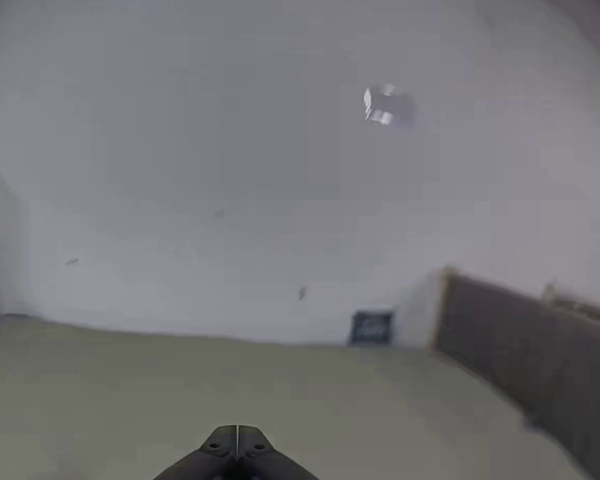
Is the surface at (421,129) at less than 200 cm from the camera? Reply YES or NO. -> YES.
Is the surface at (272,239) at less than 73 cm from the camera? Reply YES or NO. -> NO.
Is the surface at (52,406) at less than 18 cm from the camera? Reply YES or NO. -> NO.
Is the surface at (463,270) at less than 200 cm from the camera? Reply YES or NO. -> YES.
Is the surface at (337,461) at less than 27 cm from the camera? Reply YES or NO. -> NO.
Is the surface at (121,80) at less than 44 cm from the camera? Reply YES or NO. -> NO.
